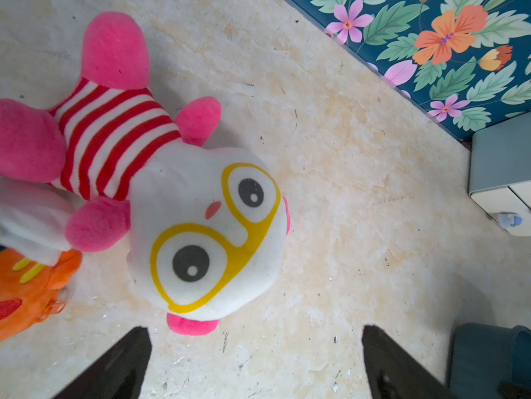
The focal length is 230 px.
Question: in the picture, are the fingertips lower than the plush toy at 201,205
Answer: Yep.

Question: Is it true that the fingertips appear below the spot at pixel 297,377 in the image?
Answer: Nope.

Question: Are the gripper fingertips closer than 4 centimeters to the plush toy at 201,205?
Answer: nope

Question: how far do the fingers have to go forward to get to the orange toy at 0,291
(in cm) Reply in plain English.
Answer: Along where the gripper points, the separation between its tips and the orange toy at 0,291 is 2.7 centimeters.

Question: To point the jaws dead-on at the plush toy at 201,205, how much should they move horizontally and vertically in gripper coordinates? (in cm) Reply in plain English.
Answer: The alignment correction needed for the plush toy at 201,205 in the gripper's own frame is 3.5 centimeters to the left and 2.8 centimeters up.

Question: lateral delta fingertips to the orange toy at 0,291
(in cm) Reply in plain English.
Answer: The arm's lateral step to align the jaws with the orange toy at 0,291 is 13.7 centimeters to the left.

